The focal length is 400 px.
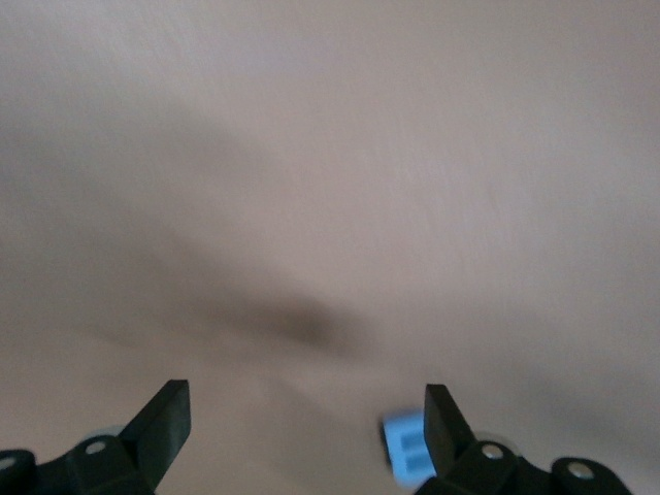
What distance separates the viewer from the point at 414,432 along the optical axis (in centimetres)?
20.4

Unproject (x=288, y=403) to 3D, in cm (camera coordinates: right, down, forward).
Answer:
(-2.3, 7.8, 20.4)

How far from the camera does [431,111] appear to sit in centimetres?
18.3

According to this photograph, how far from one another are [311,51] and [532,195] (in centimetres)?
12.4

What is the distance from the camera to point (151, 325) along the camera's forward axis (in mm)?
192

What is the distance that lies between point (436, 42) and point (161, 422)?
186mm

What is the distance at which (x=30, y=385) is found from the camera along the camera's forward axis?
19.4 cm

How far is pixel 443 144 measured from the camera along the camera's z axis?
7.32 inches

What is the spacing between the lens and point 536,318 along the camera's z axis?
20.5 centimetres

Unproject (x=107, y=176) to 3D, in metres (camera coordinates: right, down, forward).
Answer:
(-0.102, -0.034, 0.179)

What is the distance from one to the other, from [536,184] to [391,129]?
7.6 centimetres

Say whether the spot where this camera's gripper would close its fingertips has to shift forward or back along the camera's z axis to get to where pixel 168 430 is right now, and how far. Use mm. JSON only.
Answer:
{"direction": "back", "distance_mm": 33}

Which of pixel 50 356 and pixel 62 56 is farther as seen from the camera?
pixel 50 356

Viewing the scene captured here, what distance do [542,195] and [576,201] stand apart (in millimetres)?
18

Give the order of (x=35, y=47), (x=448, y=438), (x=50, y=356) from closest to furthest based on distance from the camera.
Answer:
(x=448, y=438) < (x=35, y=47) < (x=50, y=356)

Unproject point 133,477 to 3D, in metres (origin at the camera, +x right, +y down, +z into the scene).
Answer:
(-0.043, 0.049, 0.086)

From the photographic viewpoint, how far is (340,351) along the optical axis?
20.1 centimetres

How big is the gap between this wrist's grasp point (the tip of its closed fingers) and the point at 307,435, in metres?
0.056

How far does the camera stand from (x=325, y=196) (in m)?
0.187

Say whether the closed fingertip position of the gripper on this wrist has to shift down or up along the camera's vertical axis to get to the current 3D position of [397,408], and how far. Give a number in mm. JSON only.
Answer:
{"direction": "down", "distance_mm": 20}

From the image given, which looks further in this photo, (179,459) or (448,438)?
(179,459)

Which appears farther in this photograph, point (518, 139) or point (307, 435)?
point (307, 435)

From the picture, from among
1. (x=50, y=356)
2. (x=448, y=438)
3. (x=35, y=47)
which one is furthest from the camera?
(x=50, y=356)

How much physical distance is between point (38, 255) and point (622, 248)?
284mm

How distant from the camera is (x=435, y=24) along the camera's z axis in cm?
17.6

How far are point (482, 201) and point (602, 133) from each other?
6.6 centimetres

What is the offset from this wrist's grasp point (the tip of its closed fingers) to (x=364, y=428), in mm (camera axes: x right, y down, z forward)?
(27, 31, 46)
